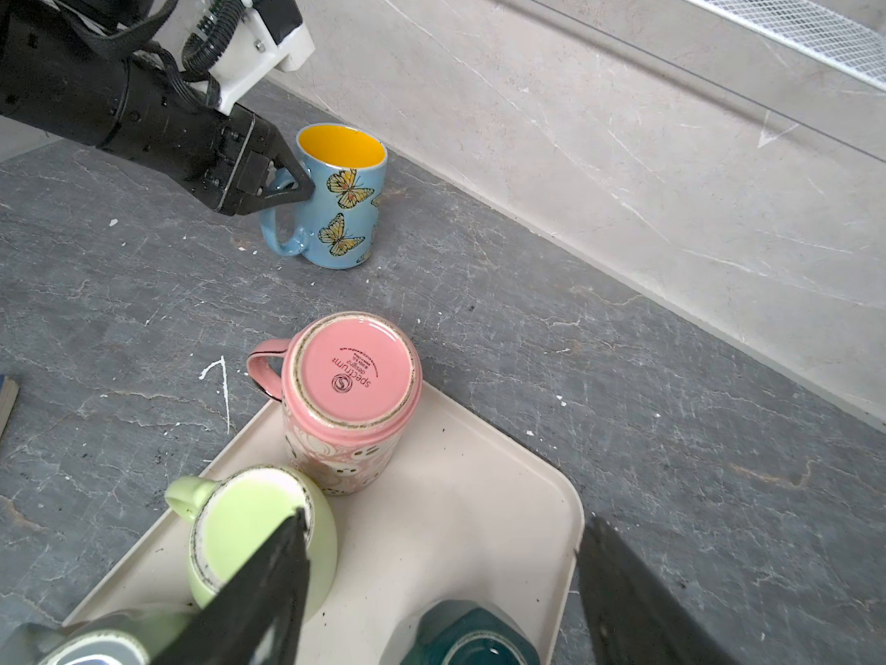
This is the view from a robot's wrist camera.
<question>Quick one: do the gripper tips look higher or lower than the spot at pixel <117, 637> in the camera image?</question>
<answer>Higher.</answer>
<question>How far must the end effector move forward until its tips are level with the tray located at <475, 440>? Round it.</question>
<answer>21 centimeters.</answer>
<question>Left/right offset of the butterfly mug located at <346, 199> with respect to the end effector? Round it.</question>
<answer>Left 10 centimeters.</answer>
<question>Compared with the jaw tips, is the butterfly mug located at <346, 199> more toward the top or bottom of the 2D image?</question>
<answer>Top.</answer>
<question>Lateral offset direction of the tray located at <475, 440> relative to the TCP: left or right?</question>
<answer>Right.</answer>
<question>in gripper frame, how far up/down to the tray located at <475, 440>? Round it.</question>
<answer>Down 18 centimeters.</answer>
